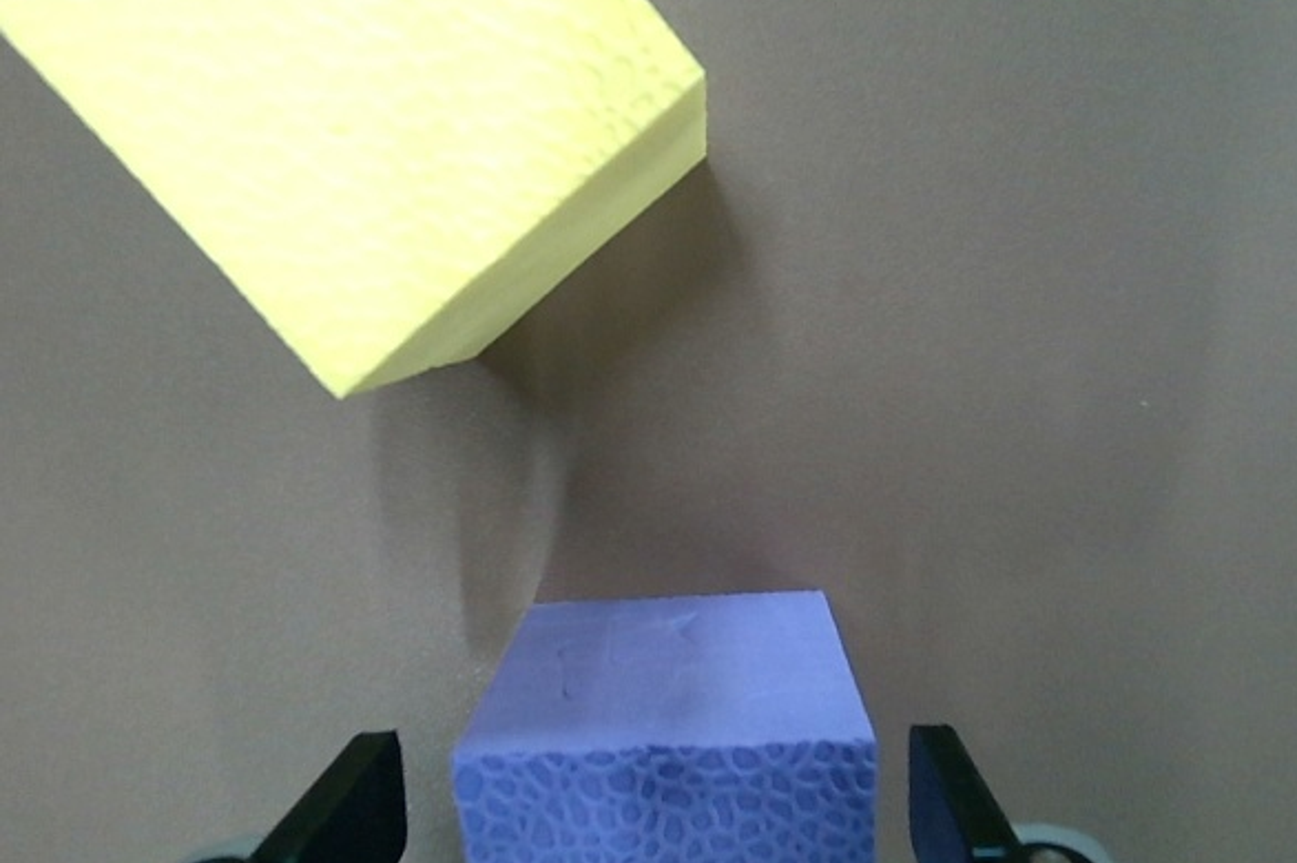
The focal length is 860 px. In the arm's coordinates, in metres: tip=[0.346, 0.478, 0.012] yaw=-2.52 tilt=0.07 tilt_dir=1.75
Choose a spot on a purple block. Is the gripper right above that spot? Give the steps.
Purple block: at (660, 782)
Where the gripper would land: (657, 742)
Offset right in the image ≈ 0.005 m
Offset up in the image ≈ 0.020 m, ignoring height (the point only appears below the landing spot because of the viewpoint)
Image right, in the arm's axes = (cos(yaw), sin(yaw)) = (cos(-2.52), sin(-2.52)) = (-0.813, -0.582)
Image up, in the arm's axes = (-sin(yaw), cos(yaw)) = (0.582, -0.813)
Move = offset right × image right + offset up × image up = 0.005 × (-0.813, -0.582) + 0.020 × (0.582, -0.813) = (0.008, -0.019) m
Target = tip + move = (0.346, 0.478) + (0.008, -0.019) = (0.354, 0.459) m
Distance to move = √(0.008² + (-0.019)²) = 0.021 m
Lined up (within 0.02 m)? 0.021 ≥ 0.02, so no
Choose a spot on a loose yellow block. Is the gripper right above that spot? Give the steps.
Loose yellow block: at (379, 116)
Where the gripper would land: (657, 742)
Offset right in the image ≈ -0.027 m
Offset up in the image ≈ 0.107 m
Image right, in the arm's axes = (cos(yaw), sin(yaw)) = (cos(-2.52), sin(-2.52)) = (-0.813, -0.582)
Image up, in the arm's axes = (-sin(yaw), cos(yaw)) = (0.582, -0.813)
Move = offset right × image right + offset up × image up = -0.027 × (-0.813, -0.582) + 0.107 × (0.582, -0.813) = (0.084, -0.071) m
Target = tip + move = (0.346, 0.478) + (0.084, -0.071) = (0.430, 0.407) m
Distance to move = √(0.084² + (-0.071)²) = 0.110 m
Lined up (within 0.02 m)? 0.110 ≥ 0.02, so no
